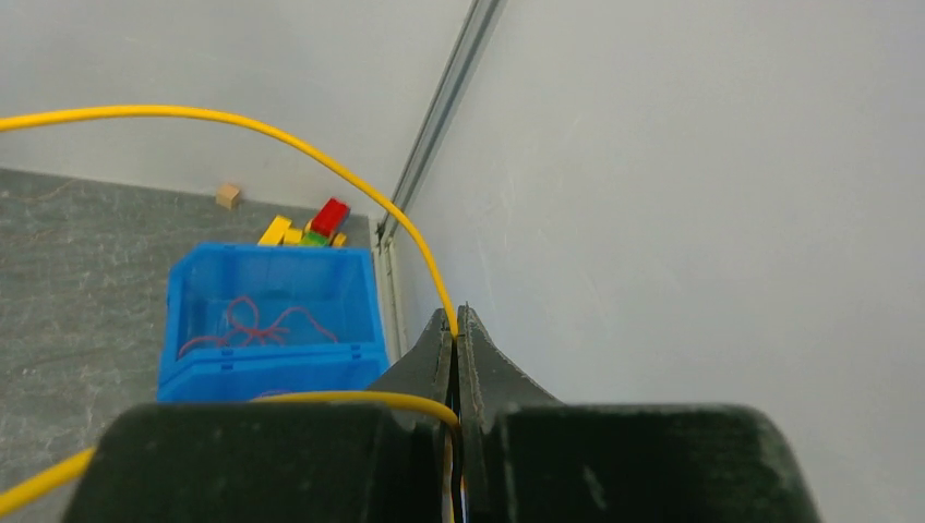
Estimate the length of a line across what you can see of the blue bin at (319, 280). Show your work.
Real size ~ 24.4 cm
Opposite edges: (167, 322), (380, 322)
Apparent size = 380 - 167 = 213 px
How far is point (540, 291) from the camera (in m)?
0.432
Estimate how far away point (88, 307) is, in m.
0.569
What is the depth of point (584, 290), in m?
0.376
